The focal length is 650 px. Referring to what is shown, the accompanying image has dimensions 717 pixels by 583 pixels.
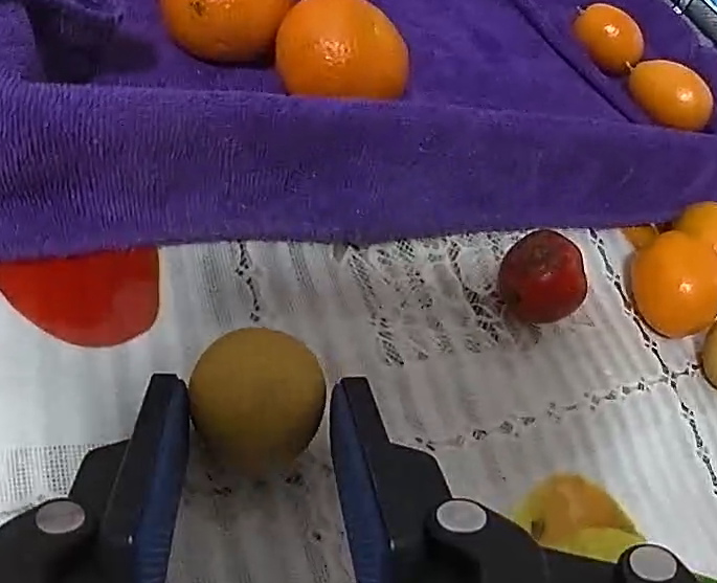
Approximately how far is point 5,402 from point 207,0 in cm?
12.3

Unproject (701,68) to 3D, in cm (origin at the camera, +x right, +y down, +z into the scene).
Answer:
(18.7, -11.1, 29.2)

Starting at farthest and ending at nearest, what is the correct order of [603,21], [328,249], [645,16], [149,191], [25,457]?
1. [645,16]
2. [603,21]
3. [328,249]
4. [149,191]
5. [25,457]

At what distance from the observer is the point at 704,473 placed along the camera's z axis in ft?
0.548

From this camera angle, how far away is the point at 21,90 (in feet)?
0.361

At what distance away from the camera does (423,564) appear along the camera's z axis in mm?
77

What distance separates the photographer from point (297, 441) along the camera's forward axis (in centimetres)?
11.6

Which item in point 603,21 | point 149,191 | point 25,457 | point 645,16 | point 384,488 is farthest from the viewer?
point 645,16

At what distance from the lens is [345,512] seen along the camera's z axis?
0.324ft

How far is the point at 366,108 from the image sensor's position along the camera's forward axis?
144 mm

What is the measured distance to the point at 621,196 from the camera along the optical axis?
204 millimetres

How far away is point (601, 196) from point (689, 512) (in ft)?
0.336

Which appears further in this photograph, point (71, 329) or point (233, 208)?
point (233, 208)

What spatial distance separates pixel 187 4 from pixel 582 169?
127 millimetres

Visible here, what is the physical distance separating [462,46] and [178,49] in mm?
121

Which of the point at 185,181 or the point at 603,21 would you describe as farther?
the point at 603,21

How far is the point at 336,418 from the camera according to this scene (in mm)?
112

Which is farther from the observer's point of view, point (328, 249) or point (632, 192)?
point (632, 192)

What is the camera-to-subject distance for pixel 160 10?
19.3 centimetres

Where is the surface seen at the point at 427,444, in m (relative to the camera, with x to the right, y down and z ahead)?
(0.016, 0.035, 0.143)

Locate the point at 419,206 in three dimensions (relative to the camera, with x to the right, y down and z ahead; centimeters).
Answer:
(1.6, -2.2, 16.8)

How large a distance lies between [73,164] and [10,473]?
64mm

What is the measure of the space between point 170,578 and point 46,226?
78mm
